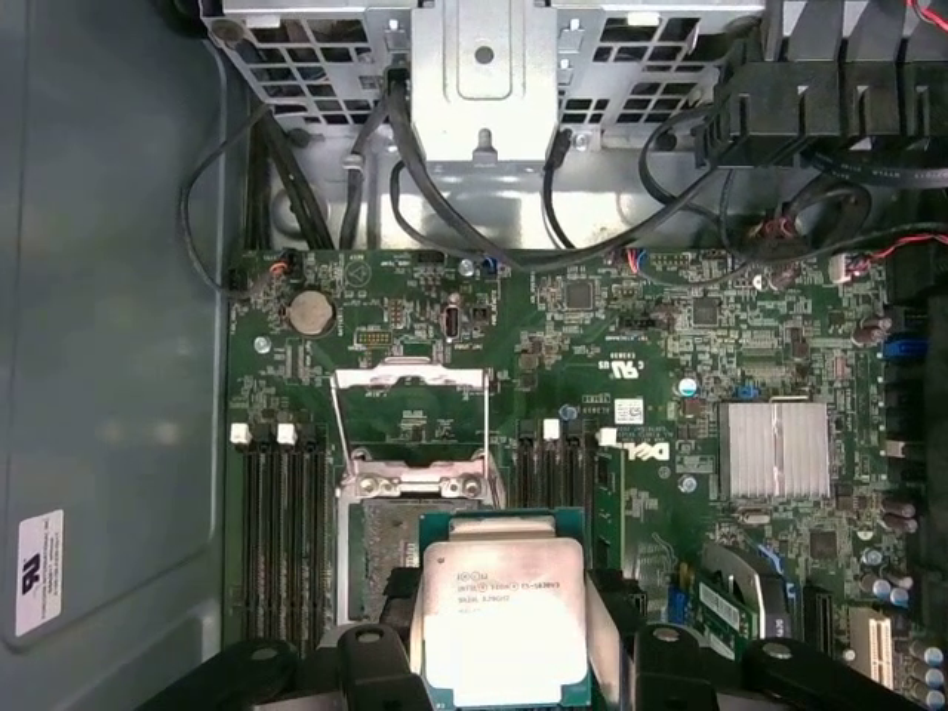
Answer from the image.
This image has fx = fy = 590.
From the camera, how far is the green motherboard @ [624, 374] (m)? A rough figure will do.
Approx. 0.27 metres

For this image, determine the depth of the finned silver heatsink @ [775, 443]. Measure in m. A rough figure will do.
Approx. 0.26 metres

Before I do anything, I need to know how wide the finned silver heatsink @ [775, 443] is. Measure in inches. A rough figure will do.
Approx. 2 inches

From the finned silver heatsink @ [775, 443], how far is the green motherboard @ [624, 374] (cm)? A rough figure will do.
Approx. 7 centimetres

